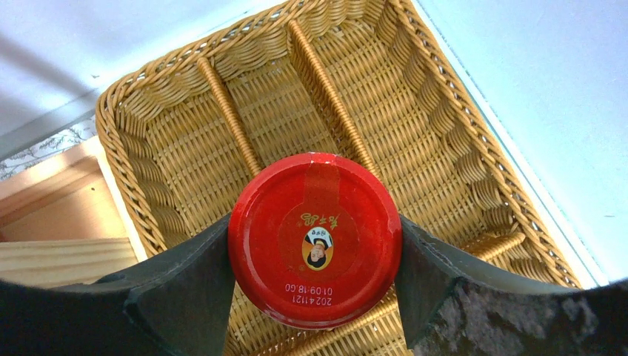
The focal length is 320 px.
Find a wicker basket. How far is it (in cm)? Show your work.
Pixel: (326, 77)
Edges: (96, 113), (496, 143)
Size in the image = √((496 - 96)² + (143 - 113)²) = 401 px
Physical size ≈ 33.6 cm
Distance = focal length × physical size / size in the image = 320 × 33.6 / 401 = 26.8 cm
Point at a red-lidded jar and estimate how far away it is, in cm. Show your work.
Pixel: (315, 224)
Edges: (315, 153), (315, 328)
Size in the image = 328 - 153 = 175 px
Physical size ≈ 6.4 cm
Distance = focal length × physical size / size in the image = 320 × 6.4 / 175 = 11.7 cm
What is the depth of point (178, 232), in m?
0.290
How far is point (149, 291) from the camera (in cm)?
6.5
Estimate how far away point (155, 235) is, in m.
0.254
